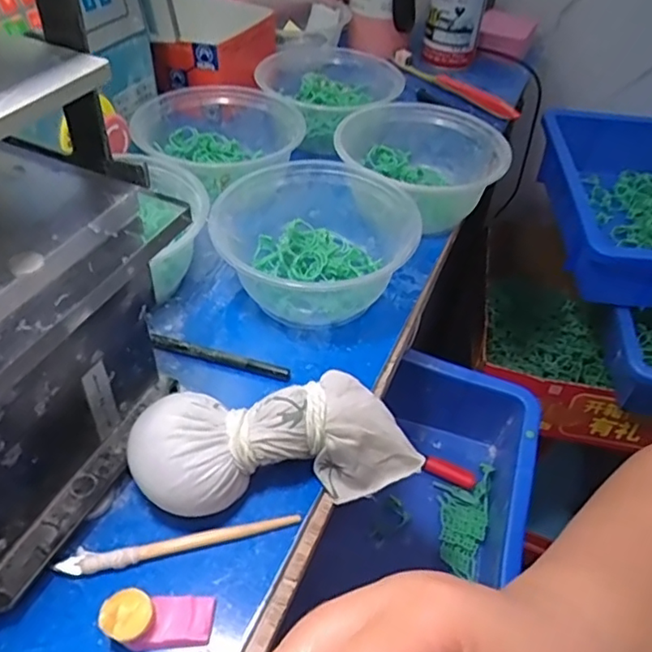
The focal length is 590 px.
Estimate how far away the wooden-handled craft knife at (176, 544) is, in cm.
28.8
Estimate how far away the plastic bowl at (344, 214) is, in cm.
41.2
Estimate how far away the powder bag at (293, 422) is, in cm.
30.9
